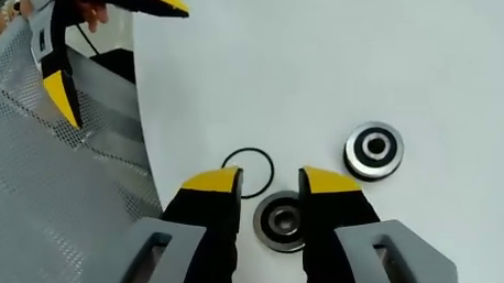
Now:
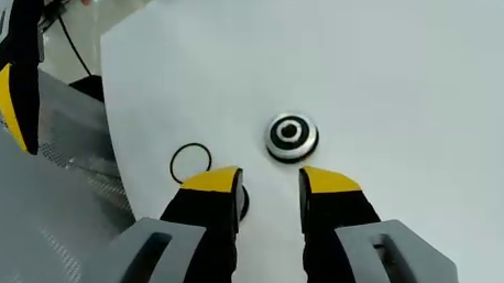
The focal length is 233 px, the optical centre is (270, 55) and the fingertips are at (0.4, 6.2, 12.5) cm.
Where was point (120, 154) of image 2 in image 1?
[153, 148]
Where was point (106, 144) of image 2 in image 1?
[136, 131]
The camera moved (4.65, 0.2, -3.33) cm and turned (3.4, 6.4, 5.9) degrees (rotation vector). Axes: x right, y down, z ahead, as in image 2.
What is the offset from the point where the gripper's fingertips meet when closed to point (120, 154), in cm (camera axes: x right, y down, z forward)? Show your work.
In image 1: (153, 148)
Lens distortion: too large to triangulate
Depth by eye ≈ 20.4 cm
Right of the camera ≈ -16.7 cm
Down from the camera ≈ 11.1 cm
Offset = (right, down, depth) - fingertips = (-16.7, 11.1, 20.4) - (0.4, 6.2, 12.5) = (-17.1, 4.9, 7.9) cm
Is that point where the fingertips would close? no
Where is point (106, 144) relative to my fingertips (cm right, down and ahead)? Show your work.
In image 1: (136, 131)
Lens distortion: too large to triangulate
Depth by eye ≈ 24.8 cm
Right of the camera ≈ -22.8 cm
Down from the camera ≈ 12.5 cm
Offset = (right, down, depth) - fingertips = (-22.8, 12.5, 24.8) - (0.4, 6.2, 12.5) = (-23.2, 6.3, 12.3) cm
Is that point where the fingertips would close? no
